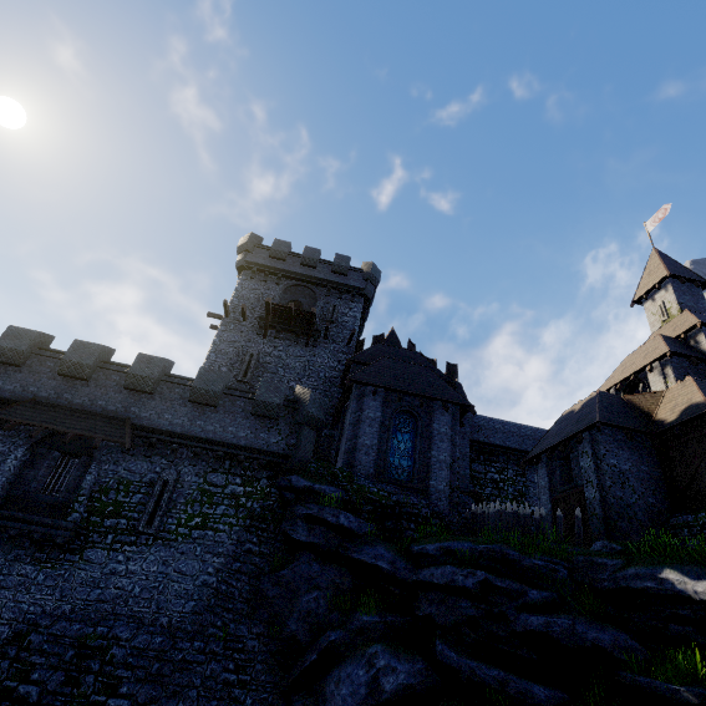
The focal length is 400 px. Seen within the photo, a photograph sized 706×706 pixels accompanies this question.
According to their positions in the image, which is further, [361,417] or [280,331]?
[280,331]

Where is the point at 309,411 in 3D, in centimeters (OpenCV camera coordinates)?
(-211, 289, 1974)

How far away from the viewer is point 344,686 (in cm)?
1237

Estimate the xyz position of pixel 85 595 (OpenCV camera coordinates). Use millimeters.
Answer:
(-10070, 9164, 15384)

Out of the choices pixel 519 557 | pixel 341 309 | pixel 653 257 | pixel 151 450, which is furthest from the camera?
pixel 653 257

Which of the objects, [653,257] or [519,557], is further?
[653,257]

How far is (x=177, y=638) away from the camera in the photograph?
15055 millimetres

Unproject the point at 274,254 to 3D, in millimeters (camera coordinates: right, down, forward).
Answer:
(-6202, -7859, 32075)

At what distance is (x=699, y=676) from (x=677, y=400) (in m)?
13.7

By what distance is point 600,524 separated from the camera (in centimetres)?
1753

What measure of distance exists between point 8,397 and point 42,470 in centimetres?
365

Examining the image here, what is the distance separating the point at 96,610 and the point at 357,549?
392 inches

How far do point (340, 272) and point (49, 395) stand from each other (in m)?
20.6

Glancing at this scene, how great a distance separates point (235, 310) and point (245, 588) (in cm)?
1901

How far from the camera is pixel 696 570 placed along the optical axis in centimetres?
1032

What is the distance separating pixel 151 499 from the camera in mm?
17266

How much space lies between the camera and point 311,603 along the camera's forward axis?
1506 cm

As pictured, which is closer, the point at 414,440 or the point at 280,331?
the point at 414,440

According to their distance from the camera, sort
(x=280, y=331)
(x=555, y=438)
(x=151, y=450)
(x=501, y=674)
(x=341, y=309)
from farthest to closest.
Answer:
(x=341, y=309) → (x=280, y=331) → (x=555, y=438) → (x=151, y=450) → (x=501, y=674)

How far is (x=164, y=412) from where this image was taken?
62.3ft

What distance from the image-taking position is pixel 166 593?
1579cm

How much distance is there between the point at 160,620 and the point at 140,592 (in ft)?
4.38

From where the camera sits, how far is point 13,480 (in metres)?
17.3
